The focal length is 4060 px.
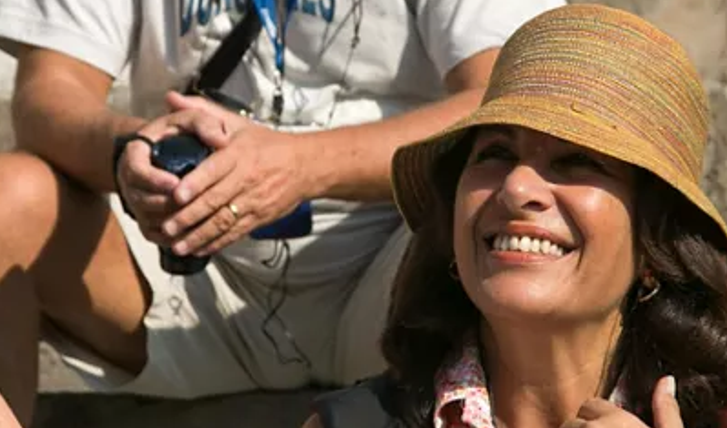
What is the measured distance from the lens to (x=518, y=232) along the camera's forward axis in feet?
15.7

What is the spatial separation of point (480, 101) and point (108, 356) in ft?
2.46

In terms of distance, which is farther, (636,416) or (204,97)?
(204,97)

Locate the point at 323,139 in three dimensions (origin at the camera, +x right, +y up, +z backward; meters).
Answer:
(-0.06, 0.11, -5.88)

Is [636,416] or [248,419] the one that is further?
[248,419]

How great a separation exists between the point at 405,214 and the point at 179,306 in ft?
3.33

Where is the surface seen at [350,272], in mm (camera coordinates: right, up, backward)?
(-20, -90, -6265)

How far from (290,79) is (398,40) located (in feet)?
0.60

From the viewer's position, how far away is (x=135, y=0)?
21.9 ft

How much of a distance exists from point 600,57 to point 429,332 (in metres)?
0.40

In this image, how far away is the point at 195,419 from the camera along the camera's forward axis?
6.32 meters

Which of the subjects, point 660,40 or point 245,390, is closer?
point 660,40

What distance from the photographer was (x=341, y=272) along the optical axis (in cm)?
626

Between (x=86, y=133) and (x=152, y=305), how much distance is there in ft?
1.41

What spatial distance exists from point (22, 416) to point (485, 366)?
1.05 m

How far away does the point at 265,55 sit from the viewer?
253 inches

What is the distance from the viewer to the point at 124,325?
6.21 m

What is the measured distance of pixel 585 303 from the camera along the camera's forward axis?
478cm

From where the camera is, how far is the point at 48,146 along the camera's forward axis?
241 inches

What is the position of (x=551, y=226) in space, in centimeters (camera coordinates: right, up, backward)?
(22, -2, -479)

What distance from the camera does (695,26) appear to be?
27.9 ft
